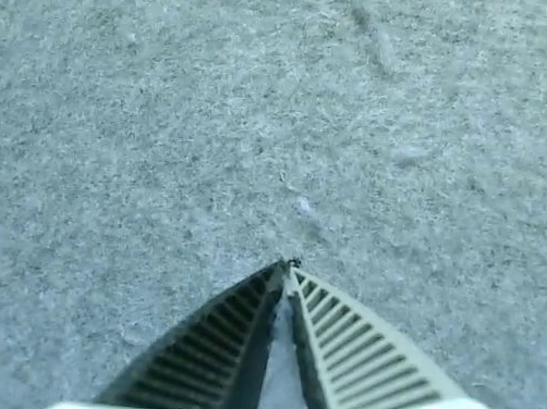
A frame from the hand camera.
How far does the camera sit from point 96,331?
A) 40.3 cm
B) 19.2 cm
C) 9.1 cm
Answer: B) 19.2 cm
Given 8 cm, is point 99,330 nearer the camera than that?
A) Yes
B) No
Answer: B) No
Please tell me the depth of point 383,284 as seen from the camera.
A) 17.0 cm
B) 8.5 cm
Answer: A) 17.0 cm
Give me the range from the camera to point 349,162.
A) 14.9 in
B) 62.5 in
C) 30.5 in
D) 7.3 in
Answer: D) 7.3 in
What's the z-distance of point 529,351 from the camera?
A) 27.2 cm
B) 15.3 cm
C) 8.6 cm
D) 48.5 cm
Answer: B) 15.3 cm
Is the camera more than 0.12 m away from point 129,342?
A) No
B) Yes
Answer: B) Yes
